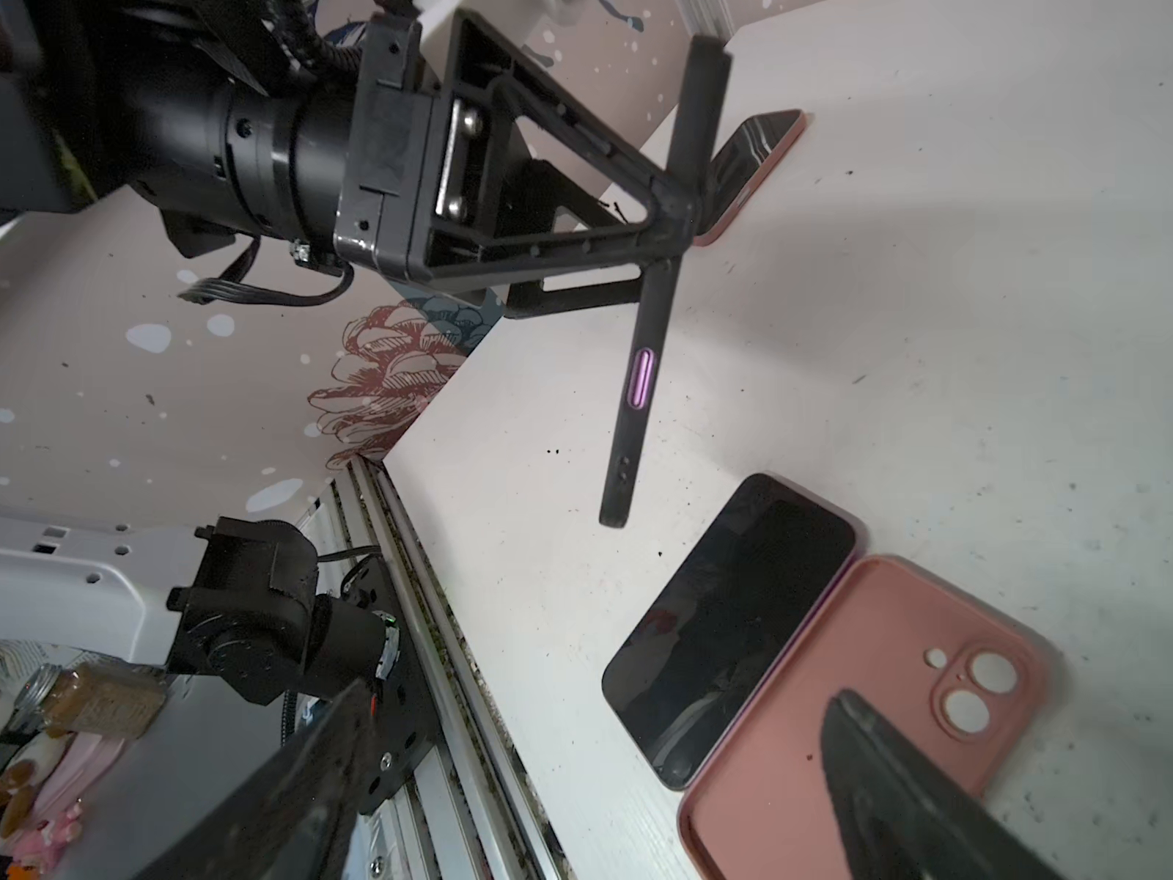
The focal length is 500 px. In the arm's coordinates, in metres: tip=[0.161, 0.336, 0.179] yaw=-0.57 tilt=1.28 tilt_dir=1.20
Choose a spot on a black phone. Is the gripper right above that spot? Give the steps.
Black phone: pixel (778, 545)
Where the gripper would land: (827, 821)
Offset right in the picture: about 0.012 m (measured parallel to the ground, though from here the point appears left of the landing spot)
Offset up in the picture: about 0.107 m
Picture right, in the arm's axes = (cos(yaw), sin(yaw)) = (cos(-0.57), sin(-0.57)) = (0.842, -0.540)
Picture up, in the arm's axes = (-sin(yaw), cos(yaw)) = (0.540, 0.842)
Move = offset right * picture right + offset up * picture up = 0.012 * (0.842, -0.540) + 0.107 * (0.540, 0.842) = (0.068, 0.084) m
Target = tip + move = (0.161, 0.336) + (0.068, 0.084) = (0.229, 0.420) m
Distance to move = sqrt(0.068^2 + 0.084^2) = 0.108 m
Lined up (within 0.02 m)? 0.108 >= 0.02, so no
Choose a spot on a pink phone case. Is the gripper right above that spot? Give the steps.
Pink phone case: pixel (758, 829)
Where the gripper would land: (827, 821)
Offset right in the picture: about -0.028 m
Offset up in the picture: about 0.000 m
Picture right, in the arm's axes = (cos(yaw), sin(yaw)) = (cos(-0.57), sin(-0.57)) = (0.842, -0.540)
Picture up, in the arm's axes = (-sin(yaw), cos(yaw)) = (0.540, 0.842)
Move = offset right * picture right + offset up * picture up = -0.028 * (0.842, -0.540) + 0.000 * (0.540, 0.842) = (-0.024, 0.015) m
Target = tip + move = (0.161, 0.336) + (-0.024, 0.015) = (0.137, 0.351) m
Distance to move = sqrt((-0.024)^2 + 0.015^2) = 0.028 m
Lined up (within 0.02 m)? 0.028 >= 0.02, so no
